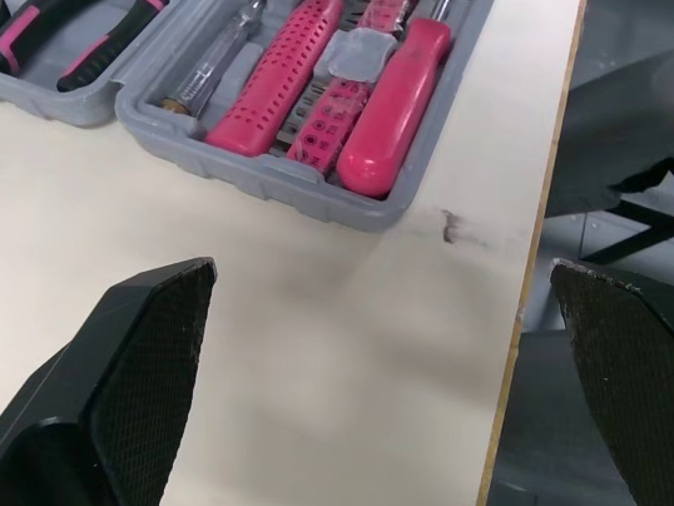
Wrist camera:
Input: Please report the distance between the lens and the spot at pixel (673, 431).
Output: 6.8 cm
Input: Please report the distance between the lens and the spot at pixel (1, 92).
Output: 20.0 cm
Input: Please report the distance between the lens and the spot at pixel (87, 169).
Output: 19.5 cm
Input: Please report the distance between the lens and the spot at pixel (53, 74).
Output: 21.1 cm
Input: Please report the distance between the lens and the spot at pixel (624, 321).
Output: 8.0 cm
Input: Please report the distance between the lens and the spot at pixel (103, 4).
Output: 23.1 cm
